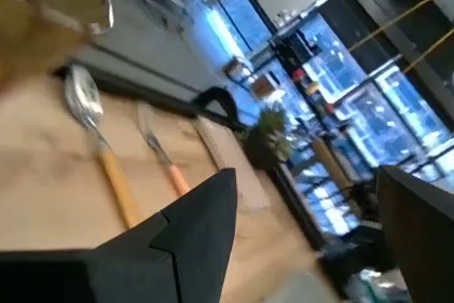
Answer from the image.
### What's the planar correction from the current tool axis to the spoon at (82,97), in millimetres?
208 millimeters left, then 44 millimeters down

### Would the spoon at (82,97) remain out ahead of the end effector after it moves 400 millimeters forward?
No

